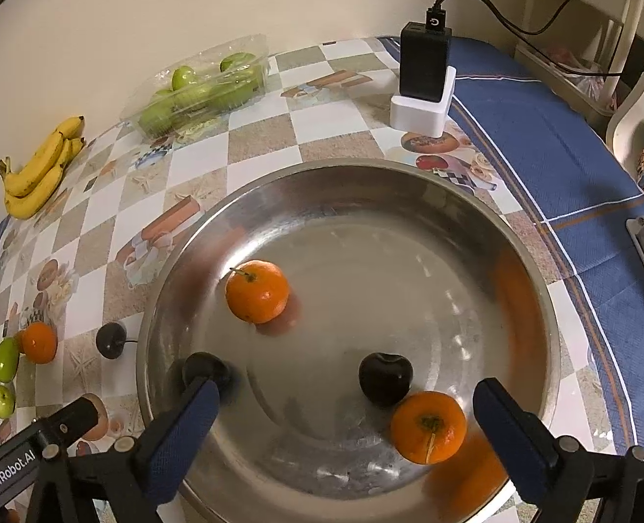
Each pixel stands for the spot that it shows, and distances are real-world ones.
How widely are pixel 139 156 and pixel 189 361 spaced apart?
0.284 meters

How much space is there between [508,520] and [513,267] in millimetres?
150

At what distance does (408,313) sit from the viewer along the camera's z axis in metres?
0.169

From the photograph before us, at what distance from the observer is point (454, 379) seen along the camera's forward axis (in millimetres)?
146

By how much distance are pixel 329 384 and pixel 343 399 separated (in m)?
0.011

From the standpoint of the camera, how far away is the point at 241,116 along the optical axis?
0.299m

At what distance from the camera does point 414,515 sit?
0.102 meters

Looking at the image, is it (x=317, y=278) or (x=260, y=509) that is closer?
(x=260, y=509)

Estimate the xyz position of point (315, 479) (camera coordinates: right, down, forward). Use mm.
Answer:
(-6, 116, 131)

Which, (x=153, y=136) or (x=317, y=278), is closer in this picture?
(x=317, y=278)

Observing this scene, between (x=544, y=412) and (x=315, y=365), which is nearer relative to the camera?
(x=544, y=412)

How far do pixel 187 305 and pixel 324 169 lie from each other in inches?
4.91

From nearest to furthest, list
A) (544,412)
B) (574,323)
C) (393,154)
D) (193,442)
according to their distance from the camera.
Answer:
1. (193,442)
2. (544,412)
3. (574,323)
4. (393,154)

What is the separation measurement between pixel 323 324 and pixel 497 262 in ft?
0.359

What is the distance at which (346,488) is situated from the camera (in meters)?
0.126

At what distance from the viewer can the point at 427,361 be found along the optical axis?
15.4 cm

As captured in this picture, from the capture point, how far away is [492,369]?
0.461 ft

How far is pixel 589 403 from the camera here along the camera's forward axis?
116 mm

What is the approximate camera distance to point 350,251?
193 mm

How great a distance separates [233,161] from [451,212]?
19.4cm

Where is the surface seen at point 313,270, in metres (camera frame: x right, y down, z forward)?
(-0.005, 0.006, 0.191)

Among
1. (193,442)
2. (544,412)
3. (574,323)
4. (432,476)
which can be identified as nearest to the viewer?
(193,442)

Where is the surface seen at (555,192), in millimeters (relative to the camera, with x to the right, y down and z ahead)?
(196, -66, 196)
